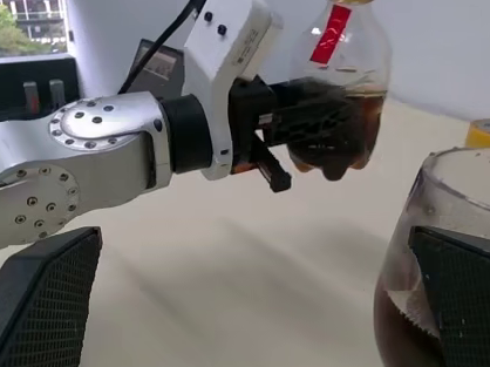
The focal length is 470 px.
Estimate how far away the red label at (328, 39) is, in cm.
28.0
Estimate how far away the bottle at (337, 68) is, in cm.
30.0
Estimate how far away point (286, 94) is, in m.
0.30
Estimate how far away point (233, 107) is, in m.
0.28
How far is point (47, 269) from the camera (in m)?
0.08
